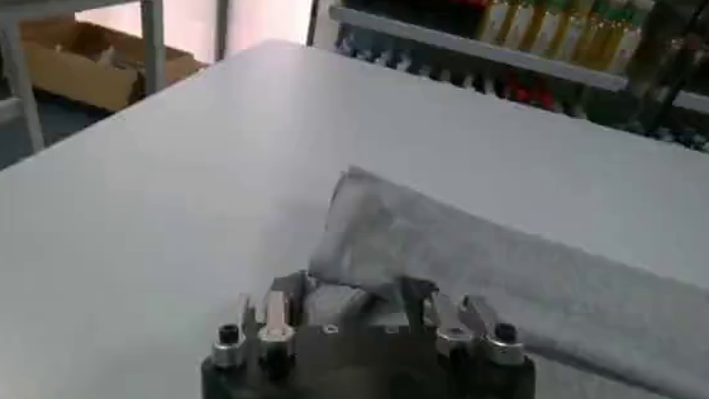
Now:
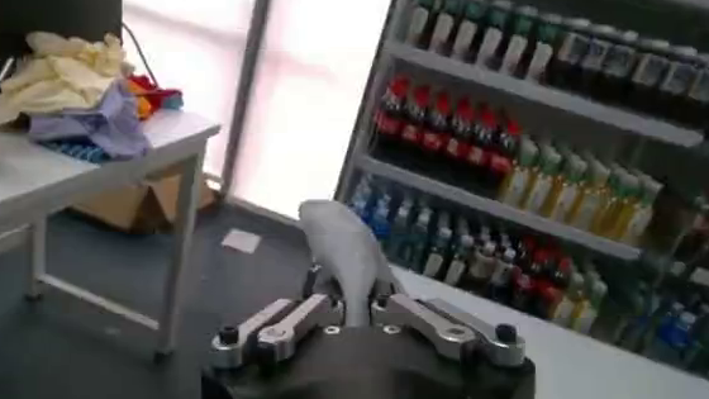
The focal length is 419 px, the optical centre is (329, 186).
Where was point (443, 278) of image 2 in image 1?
hidden
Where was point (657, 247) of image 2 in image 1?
[642, 72]
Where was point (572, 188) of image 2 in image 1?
[556, 16]
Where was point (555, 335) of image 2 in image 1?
[467, 97]
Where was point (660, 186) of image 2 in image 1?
[652, 4]
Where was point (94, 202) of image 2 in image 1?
[88, 89]
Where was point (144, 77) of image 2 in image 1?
out of view
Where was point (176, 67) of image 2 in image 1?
out of view
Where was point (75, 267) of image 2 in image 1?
hidden
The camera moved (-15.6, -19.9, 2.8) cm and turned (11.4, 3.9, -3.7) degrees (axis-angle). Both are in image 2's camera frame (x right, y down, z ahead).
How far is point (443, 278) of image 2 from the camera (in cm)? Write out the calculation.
Match in image 1: hidden, so can't triangulate
Depth ≈ 140.5 cm
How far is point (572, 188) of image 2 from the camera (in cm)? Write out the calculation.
Match in image 1: (556, 16)
Lens distortion: small
Corrected for the turn = (556, 16) rotated by (-11.4, -3.9, 3.7) degrees = (517, 123)
Disparity in y = 123 − 188 = -65 px
Pixels from centre = 123 − 186 = -63 px
Depth = (focal length × move down − pixels from centre × move ahead) / disparity = (419 × (-19.9) − (-63) × 2.8) / (-65) = (-8338.1 − (-176.4)) / (-65) = -8161.7 / (-65) = 125.6 cm
